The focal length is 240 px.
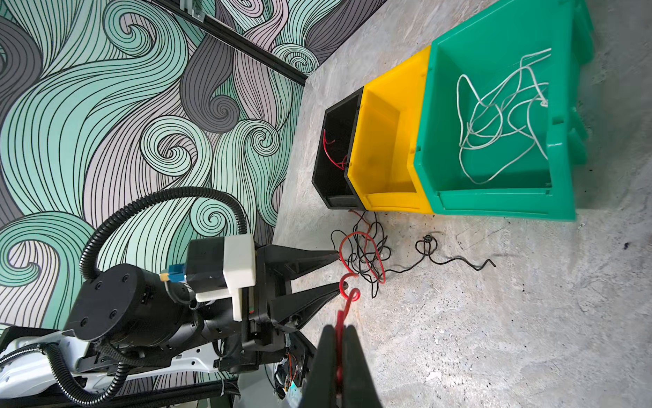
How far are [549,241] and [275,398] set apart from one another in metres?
0.615

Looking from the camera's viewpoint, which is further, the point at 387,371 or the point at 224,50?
the point at 224,50

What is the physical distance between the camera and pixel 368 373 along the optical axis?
2.83 inches

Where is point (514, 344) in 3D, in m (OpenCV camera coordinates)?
(0.173, 0.120, 0.207)

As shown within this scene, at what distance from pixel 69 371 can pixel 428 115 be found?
1.494 ft

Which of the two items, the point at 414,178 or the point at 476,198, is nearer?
the point at 476,198

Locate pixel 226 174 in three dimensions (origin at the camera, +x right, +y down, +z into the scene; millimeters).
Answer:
(-324, -89, 790)

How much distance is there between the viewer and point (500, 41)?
0.228m

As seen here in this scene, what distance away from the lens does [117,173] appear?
654 mm

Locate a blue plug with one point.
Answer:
(177, 268)

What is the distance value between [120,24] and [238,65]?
11.65 inches

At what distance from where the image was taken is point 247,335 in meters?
0.220

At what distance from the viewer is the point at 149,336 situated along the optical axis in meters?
0.216

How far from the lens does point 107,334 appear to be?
188 mm

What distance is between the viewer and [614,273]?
164 millimetres

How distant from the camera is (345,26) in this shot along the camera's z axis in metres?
0.653

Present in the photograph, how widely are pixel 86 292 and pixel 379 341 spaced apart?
1.076 ft

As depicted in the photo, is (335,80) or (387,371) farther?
(335,80)
